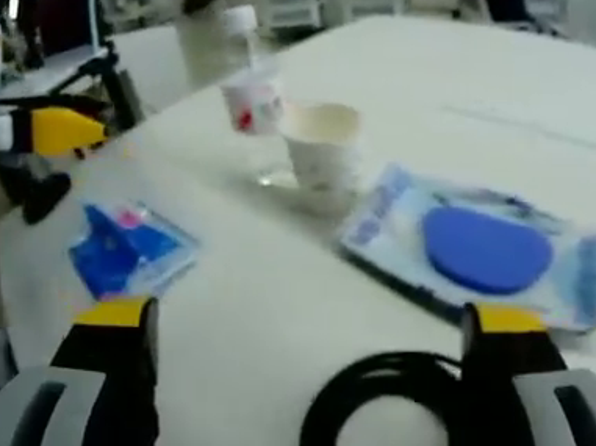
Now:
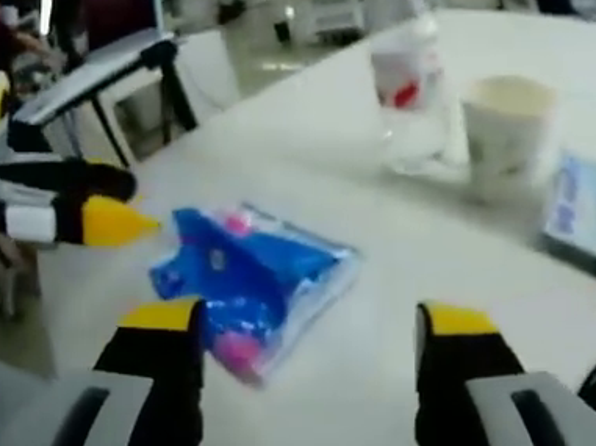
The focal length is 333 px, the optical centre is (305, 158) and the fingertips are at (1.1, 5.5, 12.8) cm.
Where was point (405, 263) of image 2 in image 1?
[234, 257]
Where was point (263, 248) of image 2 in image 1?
[139, 236]
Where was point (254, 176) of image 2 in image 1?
[152, 179]
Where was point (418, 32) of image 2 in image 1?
[255, 70]
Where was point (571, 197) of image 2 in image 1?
[381, 214]
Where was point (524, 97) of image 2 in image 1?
[334, 127]
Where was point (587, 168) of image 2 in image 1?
[417, 185]
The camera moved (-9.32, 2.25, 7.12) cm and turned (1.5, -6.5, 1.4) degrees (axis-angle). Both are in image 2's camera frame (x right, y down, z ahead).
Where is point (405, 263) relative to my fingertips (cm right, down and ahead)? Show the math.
Same point in image 1: (234, 257)
Lens distortion: too large to triangulate
Depth: about 20.0 cm
Right of the camera: about 6.5 cm
Down from the camera: about 6.8 cm
From the fingertips = (right, down, depth) - fingertips = (6.5, 6.8, 20.0) - (1.1, 5.5, 12.8) = (5.4, 1.3, 7.2) cm
Between the fingers? no
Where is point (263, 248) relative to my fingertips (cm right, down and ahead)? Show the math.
Same point in image 1: (139, 236)
Lens distortion: too large to triangulate
Depth: about 21.2 cm
Right of the camera: about -2.7 cm
Down from the camera: about 5.9 cm
From the fingertips = (right, down, depth) - fingertips = (-2.7, 5.9, 21.2) - (1.1, 5.5, 12.8) = (-3.8, 0.4, 8.4) cm
Between the fingers? no
